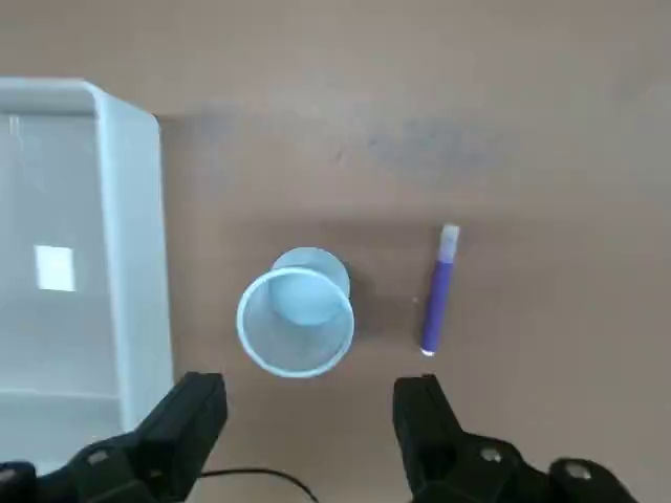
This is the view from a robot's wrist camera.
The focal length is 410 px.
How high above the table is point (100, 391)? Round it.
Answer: 0 centimetres.
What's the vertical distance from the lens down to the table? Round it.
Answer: 39 centimetres.
